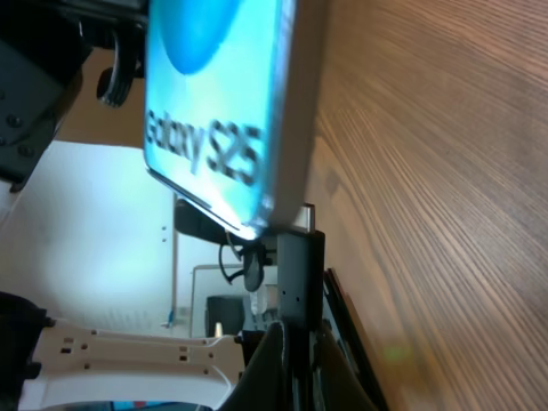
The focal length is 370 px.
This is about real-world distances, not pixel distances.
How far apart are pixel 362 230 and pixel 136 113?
56.2 cm

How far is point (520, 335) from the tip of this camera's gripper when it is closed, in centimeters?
23.1

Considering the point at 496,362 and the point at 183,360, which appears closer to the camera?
the point at 496,362

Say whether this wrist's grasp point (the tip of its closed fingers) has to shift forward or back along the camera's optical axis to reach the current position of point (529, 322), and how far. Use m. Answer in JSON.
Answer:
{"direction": "forward", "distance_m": 0.144}

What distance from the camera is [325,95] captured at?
0.594 meters

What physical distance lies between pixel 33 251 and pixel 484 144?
3.407 m

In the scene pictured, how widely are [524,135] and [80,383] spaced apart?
411mm

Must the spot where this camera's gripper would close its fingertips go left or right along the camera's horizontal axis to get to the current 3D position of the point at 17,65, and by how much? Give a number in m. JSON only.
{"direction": "left", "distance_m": 0.121}

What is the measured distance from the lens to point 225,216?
0.065 meters

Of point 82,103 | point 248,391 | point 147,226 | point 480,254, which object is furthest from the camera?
point 147,226

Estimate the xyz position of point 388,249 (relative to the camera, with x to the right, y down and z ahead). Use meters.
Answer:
(0.131, 0.050, 0.412)

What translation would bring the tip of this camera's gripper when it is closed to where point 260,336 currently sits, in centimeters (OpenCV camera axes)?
(-2.1, 11.6, 33.5)

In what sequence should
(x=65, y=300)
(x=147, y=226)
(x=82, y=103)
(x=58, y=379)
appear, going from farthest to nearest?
1. (x=65, y=300)
2. (x=147, y=226)
3. (x=82, y=103)
4. (x=58, y=379)

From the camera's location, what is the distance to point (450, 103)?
316mm

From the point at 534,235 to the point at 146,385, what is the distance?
0.353 meters

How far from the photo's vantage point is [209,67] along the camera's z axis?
6.6 cm

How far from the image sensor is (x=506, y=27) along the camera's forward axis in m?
0.258

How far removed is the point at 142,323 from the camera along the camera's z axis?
337.7 cm

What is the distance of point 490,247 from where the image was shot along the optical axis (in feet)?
0.891

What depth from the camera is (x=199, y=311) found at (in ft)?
10.766

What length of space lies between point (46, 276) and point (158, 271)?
86.7 cm

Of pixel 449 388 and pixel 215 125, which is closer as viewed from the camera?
pixel 215 125

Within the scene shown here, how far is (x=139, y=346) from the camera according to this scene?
0.375 m

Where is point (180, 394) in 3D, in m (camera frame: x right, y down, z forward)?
(-0.091, 0.186, 0.370)

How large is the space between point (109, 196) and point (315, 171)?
2540mm

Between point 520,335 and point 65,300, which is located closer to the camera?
point 520,335

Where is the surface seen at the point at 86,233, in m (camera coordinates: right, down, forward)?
(-1.438, 0.214, 2.946)
